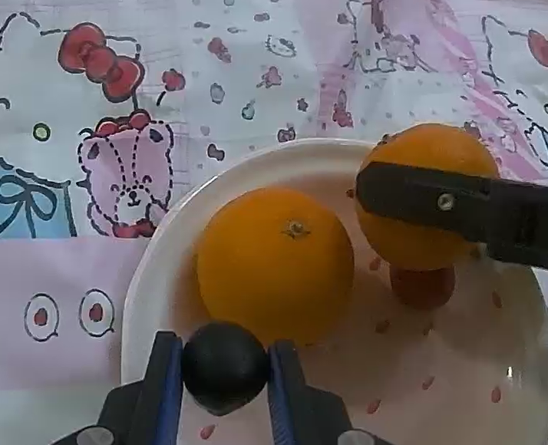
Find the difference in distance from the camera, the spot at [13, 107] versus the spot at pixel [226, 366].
Looks like 9.0 centimeters.
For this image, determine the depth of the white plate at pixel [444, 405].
It's about 20.2 centimeters away.
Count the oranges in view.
Two oranges
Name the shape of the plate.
Round
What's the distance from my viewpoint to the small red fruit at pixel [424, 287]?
Approximately 20.9 centimeters.
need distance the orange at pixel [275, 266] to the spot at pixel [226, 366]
Roughly 6.2 centimeters in a straight line.
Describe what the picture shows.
Black gripper parts reach over a pale round plate holding oranges and a small reddish round item, set on a cloth printed with cartoon characters.
